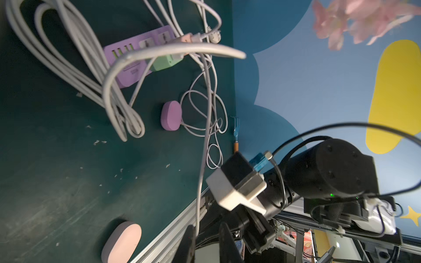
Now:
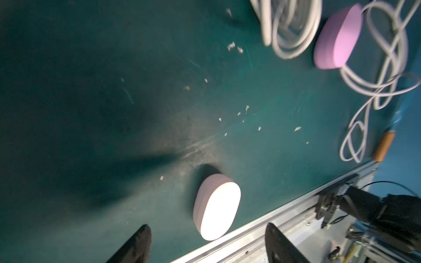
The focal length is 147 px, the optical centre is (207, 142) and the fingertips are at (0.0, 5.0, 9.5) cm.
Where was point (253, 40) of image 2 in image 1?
[112, 133]
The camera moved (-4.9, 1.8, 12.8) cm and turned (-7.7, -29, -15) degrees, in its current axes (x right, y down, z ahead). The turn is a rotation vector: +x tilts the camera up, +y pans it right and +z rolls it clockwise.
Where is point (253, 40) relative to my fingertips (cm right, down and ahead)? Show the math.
Same point in image 1: (112, 133)
Lens distortion: small, but non-square pixels can throw off triangulation
Estimated depth ≈ 13.2 cm
Right of the camera ≈ 4.1 cm
Down from the camera ≈ -8.6 cm
From the fingertips = (right, down, depth) − fingertips = (4.1, -8.6, 13.2) − (0.0, 5.0, 9.5) = (4.1, -13.6, 3.7) cm
Would closing now pinch that exact spot? no
